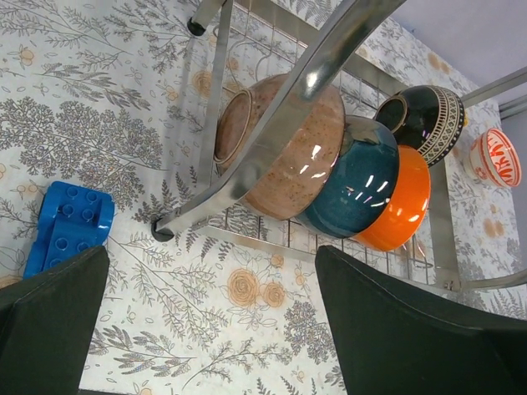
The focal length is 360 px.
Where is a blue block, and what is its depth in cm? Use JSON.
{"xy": [75, 219], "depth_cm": 29.7}
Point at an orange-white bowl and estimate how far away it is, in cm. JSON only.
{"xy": [392, 229], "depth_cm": 34.1}
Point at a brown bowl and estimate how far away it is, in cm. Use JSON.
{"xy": [286, 188], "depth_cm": 27.1}
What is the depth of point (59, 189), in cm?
29.3
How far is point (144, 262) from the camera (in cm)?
33.6
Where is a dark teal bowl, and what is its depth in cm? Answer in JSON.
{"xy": [348, 205], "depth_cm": 30.6}
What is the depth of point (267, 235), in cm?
41.4
